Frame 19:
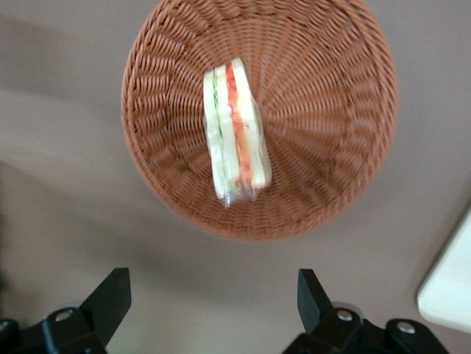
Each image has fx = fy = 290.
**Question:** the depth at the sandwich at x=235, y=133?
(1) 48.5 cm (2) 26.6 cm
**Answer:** 2

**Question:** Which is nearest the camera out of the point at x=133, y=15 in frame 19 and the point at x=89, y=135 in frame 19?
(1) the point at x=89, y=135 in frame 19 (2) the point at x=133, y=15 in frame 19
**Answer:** 2

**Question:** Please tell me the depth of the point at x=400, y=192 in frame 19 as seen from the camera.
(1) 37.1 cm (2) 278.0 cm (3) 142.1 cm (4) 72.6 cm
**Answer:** 1

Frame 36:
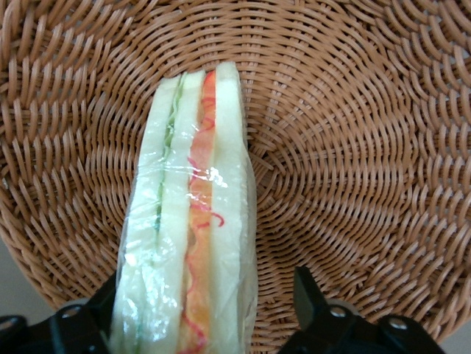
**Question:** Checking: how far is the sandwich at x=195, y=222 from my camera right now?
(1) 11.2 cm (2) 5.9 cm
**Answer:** 1

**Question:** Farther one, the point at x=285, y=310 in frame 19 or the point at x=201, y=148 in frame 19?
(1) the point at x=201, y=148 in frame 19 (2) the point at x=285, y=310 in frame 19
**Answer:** 2

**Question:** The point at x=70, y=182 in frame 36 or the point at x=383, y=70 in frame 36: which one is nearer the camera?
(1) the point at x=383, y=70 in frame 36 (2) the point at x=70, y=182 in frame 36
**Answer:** 1

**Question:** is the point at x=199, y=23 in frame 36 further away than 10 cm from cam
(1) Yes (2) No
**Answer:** 1

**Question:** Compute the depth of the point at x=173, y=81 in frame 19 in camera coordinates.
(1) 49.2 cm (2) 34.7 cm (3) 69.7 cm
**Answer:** 2

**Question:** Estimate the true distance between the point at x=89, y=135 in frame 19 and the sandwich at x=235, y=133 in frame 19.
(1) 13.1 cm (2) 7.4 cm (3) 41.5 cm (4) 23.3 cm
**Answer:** 4

